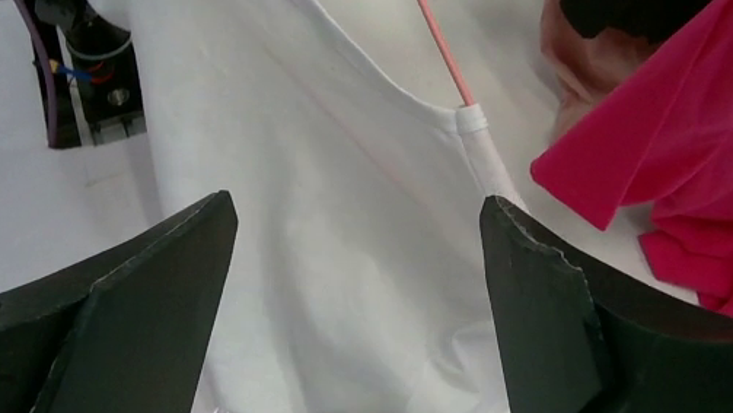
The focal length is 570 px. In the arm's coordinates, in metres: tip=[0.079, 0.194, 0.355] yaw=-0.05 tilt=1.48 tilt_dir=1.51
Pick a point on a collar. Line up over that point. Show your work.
Collar: pixel (475, 123)
Where the gripper would land: (340, 406)
Error right in the image ≈ 0.059 m
Error up in the image ≈ 0.097 m
Image right, in the arm's axes = (cos(yaw), sin(yaw)) = (cos(-0.05), sin(-0.05)) = (0.999, -0.050)
Image up, in the arm's axes = (-sin(yaw), cos(yaw)) = (0.050, 0.999)
Move = error right × image right + error up × image up = 0.059 × (0.999, -0.050) + 0.097 × (0.050, 0.999) = (0.064, 0.094) m
Target = tip + move = (0.079, 0.194) + (0.064, 0.094) = (0.143, 0.288) m
Length of the move = √(0.064² + 0.094²) = 0.114 m
Already lined up (within 0.02 m)? 0.114 ≥ 0.02, so no
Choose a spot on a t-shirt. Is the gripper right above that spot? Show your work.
T-shirt: pixel (308, 266)
Where the gripper would land: (340, 406)
Error right in the image ≈ -0.027 m
Error up in the image ≈ 0.082 m
Image right, in the arm's axes = (cos(yaw), sin(yaw)) = (cos(-0.05), sin(-0.05)) = (0.999, -0.050)
Image up, in the arm's axes = (-sin(yaw), cos(yaw)) = (0.050, 0.999)
Move = error right × image right + error up × image up = -0.027 × (0.999, -0.050) + 0.082 × (0.050, 0.999) = (-0.023, 0.083) m
Target = tip + move = (0.079, 0.194) + (-0.023, 0.083) = (0.056, 0.277) m
Length of the move = √((-0.023)² + 0.083²) = 0.086 m
Lined up (within 0.02 m)? 0.086 ≥ 0.02, so no
